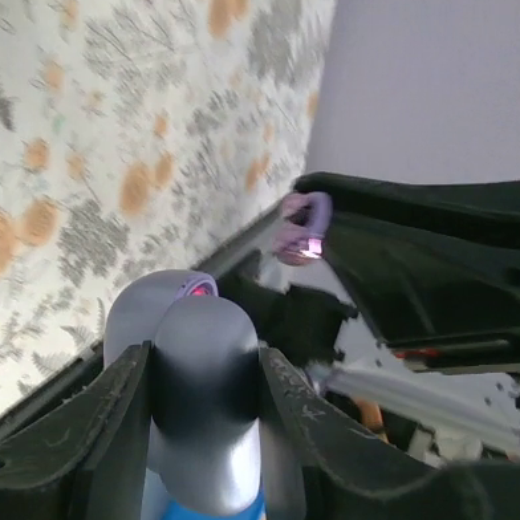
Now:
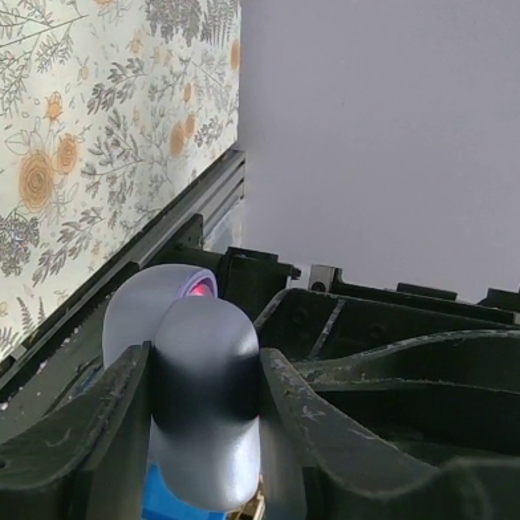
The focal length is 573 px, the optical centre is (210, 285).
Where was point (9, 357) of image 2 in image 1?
[78, 357]
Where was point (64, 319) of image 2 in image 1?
hidden
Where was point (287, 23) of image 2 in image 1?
[364, 80]
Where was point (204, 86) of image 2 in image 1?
[282, 129]
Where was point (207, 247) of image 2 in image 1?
[261, 282]
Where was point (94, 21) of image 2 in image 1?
[206, 52]
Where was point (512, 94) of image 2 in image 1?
out of view
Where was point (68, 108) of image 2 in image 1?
[171, 127]
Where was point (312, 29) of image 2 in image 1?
[388, 89]
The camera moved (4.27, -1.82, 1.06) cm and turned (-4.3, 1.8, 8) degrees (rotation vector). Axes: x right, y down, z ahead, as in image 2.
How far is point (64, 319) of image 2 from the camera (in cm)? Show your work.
Match in image 1: hidden, so can't triangulate
Estimated depth ~ 47.5 cm
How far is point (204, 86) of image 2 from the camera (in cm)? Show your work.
Match in image 1: (282, 129)
Lens distortion: small
Without the rotation = (282, 129) rotated by (4.3, -1.8, -8) degrees = (239, 75)
Disparity in x = 239 - 204 = 35 px
Pixels from centre = 239 - 210 = 29 px
Depth = (focal length * move right - pixels from centre * move ahead) / disparity = (573 * 4.27 - 29 * 1.06) / 35 = (2446.71 - 30.74) / 35 = 2415.97 / 35 = 69.0 cm
